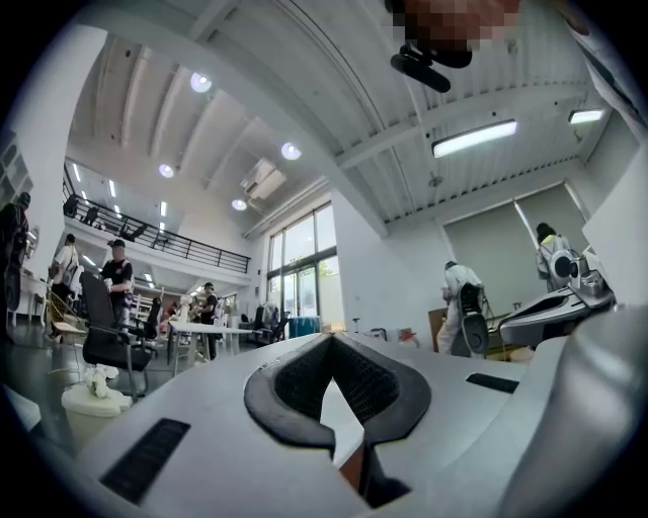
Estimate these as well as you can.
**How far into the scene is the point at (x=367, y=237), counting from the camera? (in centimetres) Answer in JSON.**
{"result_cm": 332.7}

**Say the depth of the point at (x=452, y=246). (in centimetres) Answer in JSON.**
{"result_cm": 229.4}

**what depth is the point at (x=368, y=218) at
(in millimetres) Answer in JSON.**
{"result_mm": 2411}

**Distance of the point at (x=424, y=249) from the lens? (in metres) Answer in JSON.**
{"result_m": 2.538}

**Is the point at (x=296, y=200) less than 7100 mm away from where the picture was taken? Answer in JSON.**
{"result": true}

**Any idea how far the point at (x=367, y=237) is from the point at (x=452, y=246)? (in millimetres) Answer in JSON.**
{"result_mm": 1709}

